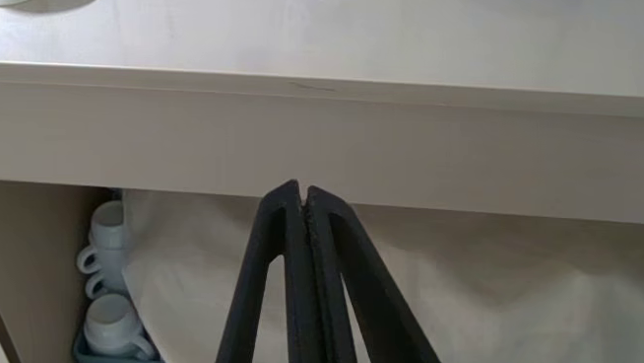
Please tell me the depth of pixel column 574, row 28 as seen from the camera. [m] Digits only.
0.479

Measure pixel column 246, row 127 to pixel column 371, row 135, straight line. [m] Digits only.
0.083

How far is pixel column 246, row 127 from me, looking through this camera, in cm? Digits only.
43.2

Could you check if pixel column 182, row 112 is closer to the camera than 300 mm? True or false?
false

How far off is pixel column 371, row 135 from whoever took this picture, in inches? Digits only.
17.0

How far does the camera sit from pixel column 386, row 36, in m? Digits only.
0.456

